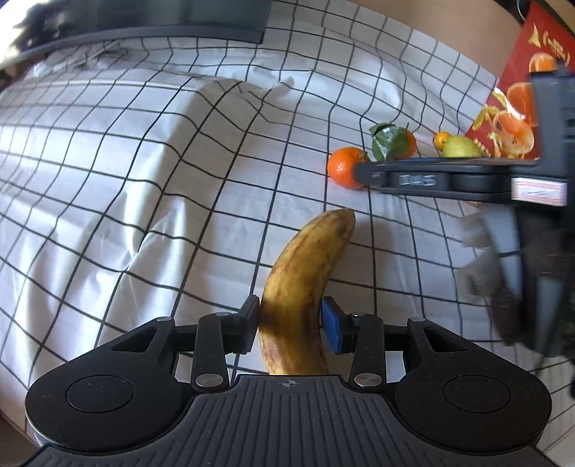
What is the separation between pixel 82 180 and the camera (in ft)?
0.639

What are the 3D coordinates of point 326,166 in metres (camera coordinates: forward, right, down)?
(0.280, 0.041, -0.075)

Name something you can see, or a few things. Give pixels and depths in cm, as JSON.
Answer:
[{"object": "green-yellow lemon", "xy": [459, 147], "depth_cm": 31.6}, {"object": "brown-spotted banana", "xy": [306, 272], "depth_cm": 13.7}, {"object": "small orange fruit", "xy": [441, 139], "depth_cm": 36.2}, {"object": "black grid", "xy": [143, 179], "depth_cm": 19.7}, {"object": "leafy mandarin", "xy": [395, 142], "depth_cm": 28.4}]

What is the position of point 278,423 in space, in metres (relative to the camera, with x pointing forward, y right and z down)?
(0.047, -0.002, 0.040)

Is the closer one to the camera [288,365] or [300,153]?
[288,365]

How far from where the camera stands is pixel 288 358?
11.3 centimetres

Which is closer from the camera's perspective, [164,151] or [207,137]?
[164,151]

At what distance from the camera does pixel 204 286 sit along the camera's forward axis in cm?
17.7

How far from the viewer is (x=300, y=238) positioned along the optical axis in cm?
15.5

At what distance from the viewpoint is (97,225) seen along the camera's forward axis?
176 mm

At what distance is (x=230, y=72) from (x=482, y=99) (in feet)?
1.471

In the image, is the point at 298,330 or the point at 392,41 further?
the point at 392,41

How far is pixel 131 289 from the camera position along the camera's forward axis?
0.157 meters

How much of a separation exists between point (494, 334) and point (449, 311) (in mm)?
72

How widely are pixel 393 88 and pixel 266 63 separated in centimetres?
19.1

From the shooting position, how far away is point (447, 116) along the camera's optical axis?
1.230 ft

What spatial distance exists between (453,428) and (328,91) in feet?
1.252

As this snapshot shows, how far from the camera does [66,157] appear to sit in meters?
0.197
